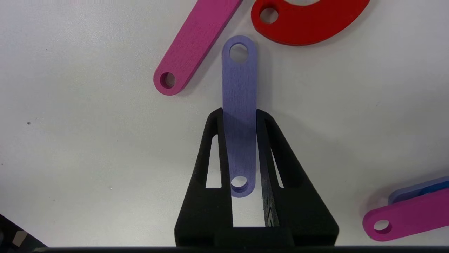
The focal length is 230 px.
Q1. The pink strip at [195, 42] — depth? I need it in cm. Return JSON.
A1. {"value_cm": 11.9}

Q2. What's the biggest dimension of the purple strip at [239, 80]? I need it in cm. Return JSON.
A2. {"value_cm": 8.8}

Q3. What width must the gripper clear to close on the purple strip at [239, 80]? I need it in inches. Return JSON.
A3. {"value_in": 0.7}

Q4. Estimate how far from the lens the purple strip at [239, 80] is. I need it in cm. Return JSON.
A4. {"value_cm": 11.3}

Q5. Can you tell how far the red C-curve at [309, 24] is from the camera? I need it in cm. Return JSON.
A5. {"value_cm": 11.2}

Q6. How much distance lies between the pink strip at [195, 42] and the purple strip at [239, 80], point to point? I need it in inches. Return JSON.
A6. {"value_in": 1.2}

